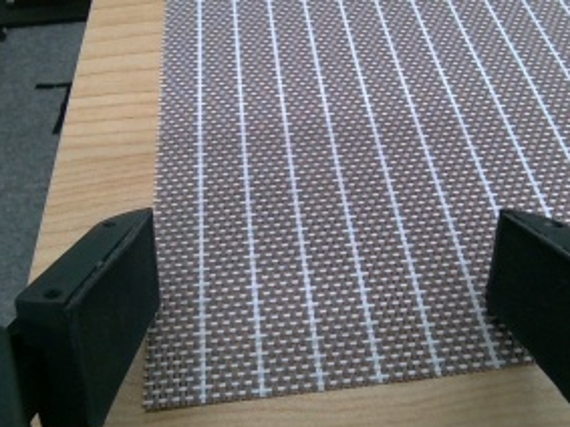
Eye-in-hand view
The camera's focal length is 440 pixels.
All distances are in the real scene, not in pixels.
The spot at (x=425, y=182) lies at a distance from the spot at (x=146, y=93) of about 0.091 m.
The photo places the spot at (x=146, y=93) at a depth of 0.140 m.
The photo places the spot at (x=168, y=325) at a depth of 0.103 m.
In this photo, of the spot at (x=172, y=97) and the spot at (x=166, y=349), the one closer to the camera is the spot at (x=166, y=349).
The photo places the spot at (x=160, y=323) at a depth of 0.103 m.
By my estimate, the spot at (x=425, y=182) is 0.118 m from the camera.
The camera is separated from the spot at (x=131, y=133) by 0.132 m.
